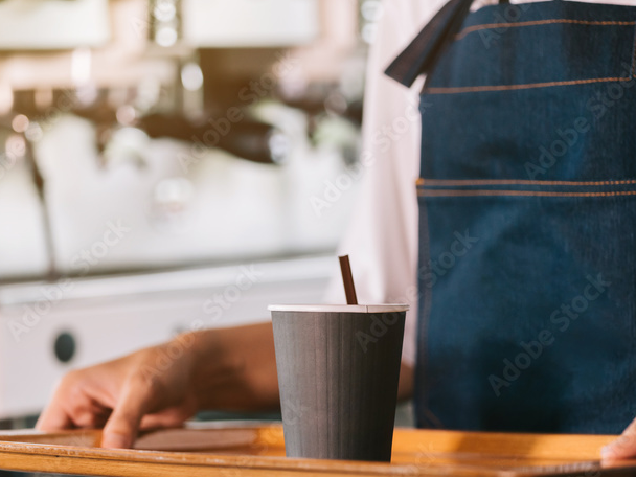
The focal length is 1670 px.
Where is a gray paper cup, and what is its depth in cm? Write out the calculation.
Pixel: (338, 378)
Opposite edges: (336, 304), (340, 457)
Size in pixels = √((340 − 336)² + (457 − 304)²) = 153 px
True size ≈ 9.1 cm
Distance from the camera = focal length × true size / size in pixels = 1670 × 9.1 / 153 = 99.3 cm
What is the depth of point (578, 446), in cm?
107.4
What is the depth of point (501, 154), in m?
1.19
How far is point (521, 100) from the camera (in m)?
1.17
